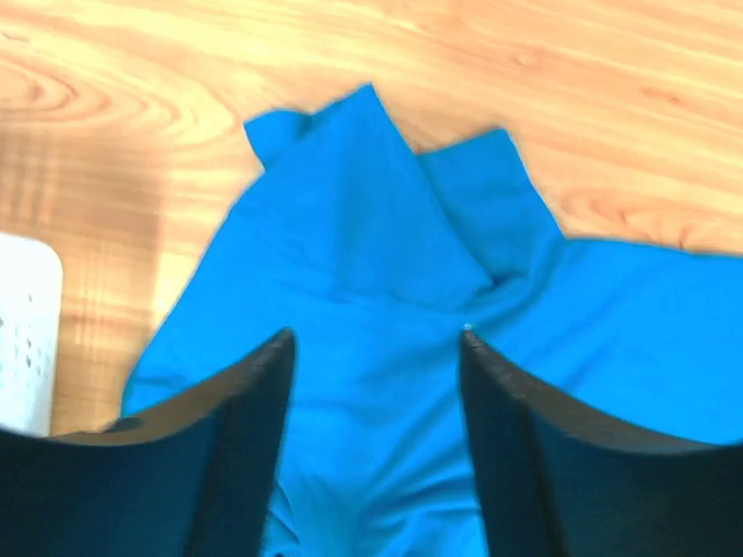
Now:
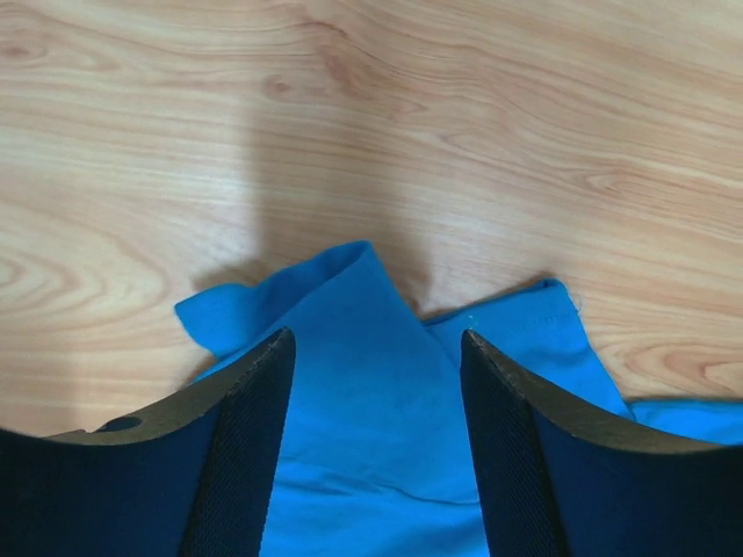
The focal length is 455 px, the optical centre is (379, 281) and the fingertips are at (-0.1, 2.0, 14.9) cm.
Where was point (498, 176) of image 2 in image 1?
[457, 54]
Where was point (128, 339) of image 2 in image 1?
[207, 161]
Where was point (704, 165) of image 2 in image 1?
[597, 51]
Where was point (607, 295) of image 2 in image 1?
[542, 146]
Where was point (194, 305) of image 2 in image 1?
[258, 125]
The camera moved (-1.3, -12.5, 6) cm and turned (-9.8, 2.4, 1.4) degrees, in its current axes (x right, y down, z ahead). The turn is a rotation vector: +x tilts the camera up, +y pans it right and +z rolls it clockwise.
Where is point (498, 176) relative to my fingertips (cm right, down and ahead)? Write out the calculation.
Same point in image 1: (457, 54)
Lens distortion: small
With the camera's turn undone = (457, 54) rotated by (9.8, -2.4, -1.4) degrees = (438, -53)
Disparity in y = -53 − 176 = -229 px
Pixels from centre = -53 − 281 = -334 px
Depth = (focal length × move down − pixels from centre × move ahead) ÷ disparity = (455 × (-12.5) − (-334) × 6) ÷ (-229) = (-5687.5 − (-2004)) ÷ (-229) = -3683.5 ÷ (-229) = 16.1 cm
Right of the camera = (x − centre x) × depth ÷ focal length = (498 − 379) × 16.1 ÷ 455 = 4.2 cm
Down from the camera = (y − centre y) × depth ÷ focal length = (176 − 281) × 16.1 ÷ 455 = -3.7 cm
Offset = (right, down, depth) − fingertips = (4.2, -3.7, 16.1) − (-0.1, 2.0, 14.9) = (4.3, -5.7, 1.2) cm
If I closed now, would that point be between the fingertips? no
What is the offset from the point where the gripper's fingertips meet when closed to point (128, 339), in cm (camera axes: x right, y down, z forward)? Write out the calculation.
Same point in image 1: (207, 161)
Lens distortion: small
With the camera's turn undone = (207, 161) rotated by (9.8, -2.4, -1.4) degrees = (169, 75)
Disparity in y = 75 − 339 = -264 px
Pixels from centre = 75 − 281 = -206 px
Depth = (focal length × move down − pixels from centre × move ahead) ÷ disparity = (455 × (-12.5) − (-206) × 6) ÷ (-264) = (-5687.5 − (-1236)) ÷ (-264) = -4451.5 ÷ (-264) = 16.9 cm
Right of the camera = (x − centre x) × depth ÷ focal length = (128 − 379) × 16.9 ÷ 455 = -9.3 cm
Down from the camera = (y − centre y) × depth ÷ focal length = (339 − 281) × 16.9 ÷ 455 = 2.2 cm
Offset = (right, down, depth) − fingertips = (-9.3, 2.2, 16.9) − (-0.1, 2.0, 14.9) = (-9.2, 0.2, 2.0) cm
If I closed now, would that point be between the fingertips? no
